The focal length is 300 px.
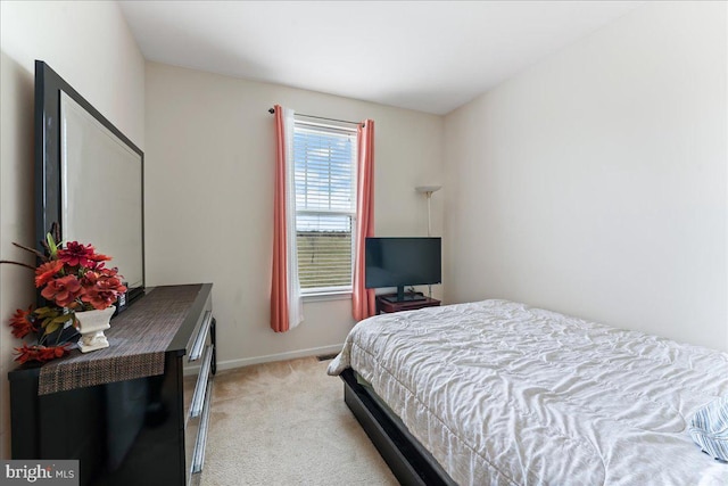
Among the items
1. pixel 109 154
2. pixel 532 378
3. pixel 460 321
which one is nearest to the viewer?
pixel 532 378

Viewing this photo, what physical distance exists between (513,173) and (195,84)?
2.97 metres

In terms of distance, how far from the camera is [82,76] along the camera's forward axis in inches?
55.9

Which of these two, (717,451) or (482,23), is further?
(482,23)

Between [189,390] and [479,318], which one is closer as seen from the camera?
[189,390]

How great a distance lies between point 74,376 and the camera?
3.03 feet

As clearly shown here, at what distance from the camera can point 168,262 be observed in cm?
253

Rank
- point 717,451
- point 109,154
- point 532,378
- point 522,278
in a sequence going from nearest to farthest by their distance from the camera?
point 717,451, point 532,378, point 109,154, point 522,278

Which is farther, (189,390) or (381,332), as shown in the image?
(381,332)

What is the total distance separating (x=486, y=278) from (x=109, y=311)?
297 centimetres

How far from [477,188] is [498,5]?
1631mm

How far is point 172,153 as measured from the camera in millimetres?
2535

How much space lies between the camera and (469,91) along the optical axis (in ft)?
10.0

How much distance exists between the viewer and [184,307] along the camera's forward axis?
1668 millimetres

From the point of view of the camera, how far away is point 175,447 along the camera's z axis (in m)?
1.05

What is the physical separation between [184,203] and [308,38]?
1.68 metres

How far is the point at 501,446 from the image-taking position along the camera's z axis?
0.89 metres

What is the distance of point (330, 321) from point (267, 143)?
188 centimetres

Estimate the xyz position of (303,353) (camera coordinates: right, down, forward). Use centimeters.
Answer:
(-61, 111, 300)

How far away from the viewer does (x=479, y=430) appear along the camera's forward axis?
3.16 ft

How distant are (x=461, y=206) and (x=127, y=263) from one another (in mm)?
3055

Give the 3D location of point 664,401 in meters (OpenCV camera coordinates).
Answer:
(1.06, 0.55, 1.04)

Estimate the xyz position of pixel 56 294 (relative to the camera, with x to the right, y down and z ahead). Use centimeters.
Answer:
(-93, 15, 90)
